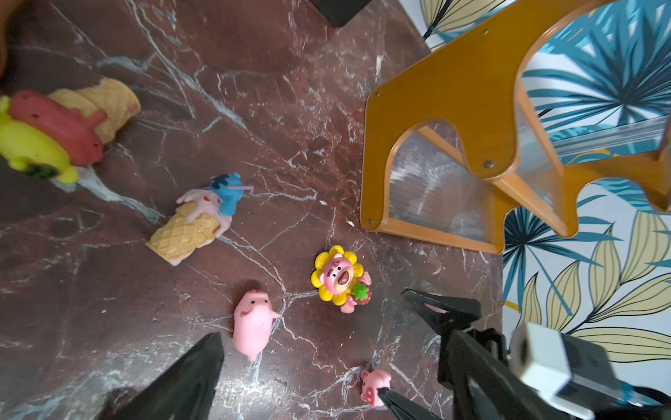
### Is the pink toy at [255, 314] positioned to the left or right of the gripper in this frame?
[A] right
[B] left
B

### Distance the end effector must still advance to draw level with the pink toy at [255, 314]?
[A] 73 mm
[B] 44 mm
A

### how far ahead of the gripper tips is the sunflower bear along its axis
[A] 270 mm
[B] 568 mm
[C] 61 mm
[D] 129 mm
D

### How far is the sunflower bear displaced sideways from the gripper fingers?
7 mm right

